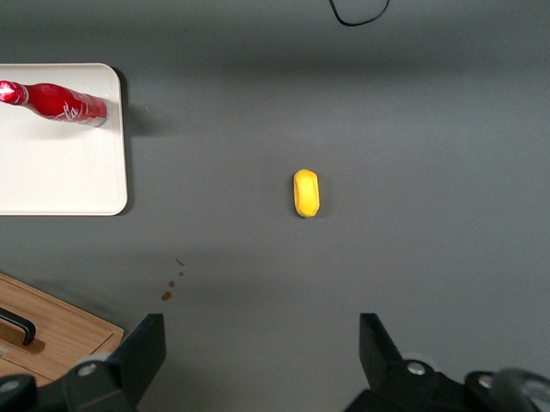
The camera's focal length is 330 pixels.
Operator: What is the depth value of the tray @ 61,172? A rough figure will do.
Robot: 60 centimetres
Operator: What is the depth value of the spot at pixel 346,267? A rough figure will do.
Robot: 62 centimetres
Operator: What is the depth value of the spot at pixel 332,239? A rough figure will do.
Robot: 61 centimetres
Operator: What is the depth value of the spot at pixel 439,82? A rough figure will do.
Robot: 57 centimetres
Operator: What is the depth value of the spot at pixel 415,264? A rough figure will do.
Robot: 61 centimetres
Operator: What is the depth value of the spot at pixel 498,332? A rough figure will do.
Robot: 63 centimetres
